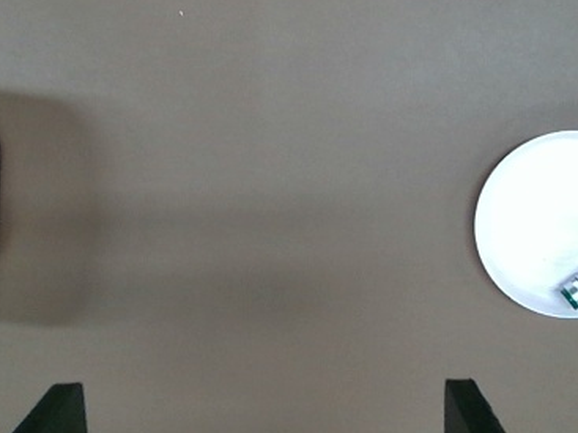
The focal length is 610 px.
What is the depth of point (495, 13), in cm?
59.7
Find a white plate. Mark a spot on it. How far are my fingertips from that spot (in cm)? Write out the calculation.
Where the fingertips would meet: at (266, 392), depth ≈ 16.4 cm
White plate: at (574, 192), depth ≈ 59.8 cm
Ahead = object depth − fingertip depth = 59.8 − 16.4 = 43.4 cm
Right of the fingertips ≈ 27.4 cm
Down from the fingertips ≈ -3.8 cm
Distance = √(ahead² + right² + down²) = √(43.4² + 27.4² + (-3.8)²) = 51.5 cm
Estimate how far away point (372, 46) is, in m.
0.614
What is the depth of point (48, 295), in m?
0.677
